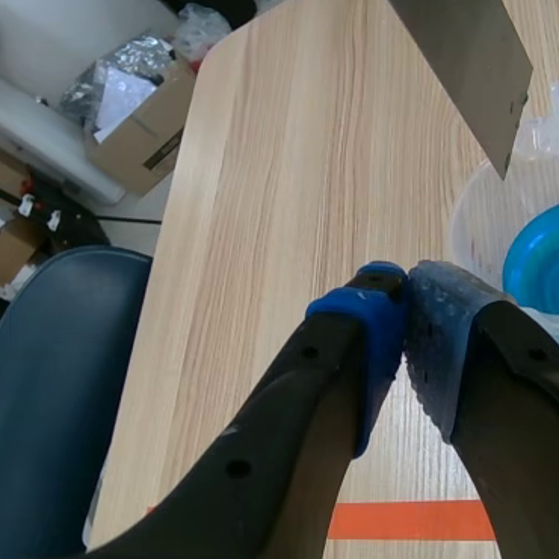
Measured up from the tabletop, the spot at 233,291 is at zero inches.
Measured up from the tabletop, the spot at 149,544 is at ten inches.
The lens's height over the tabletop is twelve inches.
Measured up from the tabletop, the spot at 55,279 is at two inches.
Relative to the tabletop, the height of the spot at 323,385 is nine inches.
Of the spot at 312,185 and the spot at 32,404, the spot at 312,185 is lower.
